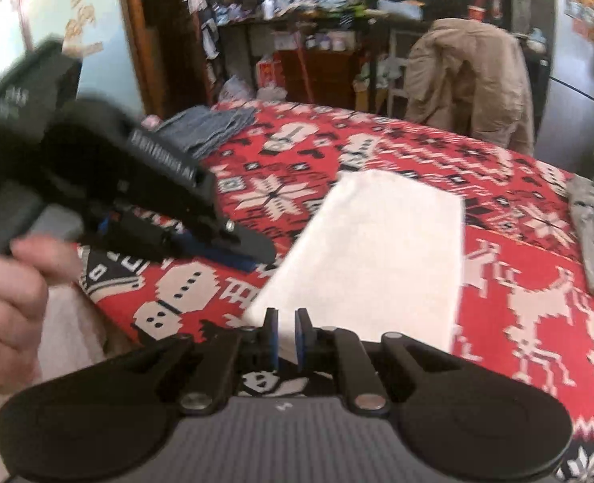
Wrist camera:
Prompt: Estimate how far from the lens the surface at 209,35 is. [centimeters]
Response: 162.3 centimeters or so.

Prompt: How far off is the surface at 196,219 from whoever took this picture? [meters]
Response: It's about 0.143 meters away.

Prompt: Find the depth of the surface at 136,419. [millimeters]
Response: Around 43 millimeters.

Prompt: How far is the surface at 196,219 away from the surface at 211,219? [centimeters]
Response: Roughly 0.9 centimeters.

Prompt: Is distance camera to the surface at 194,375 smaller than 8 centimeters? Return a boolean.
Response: true

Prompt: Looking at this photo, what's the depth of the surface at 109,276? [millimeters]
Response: I'd estimate 269 millimeters.

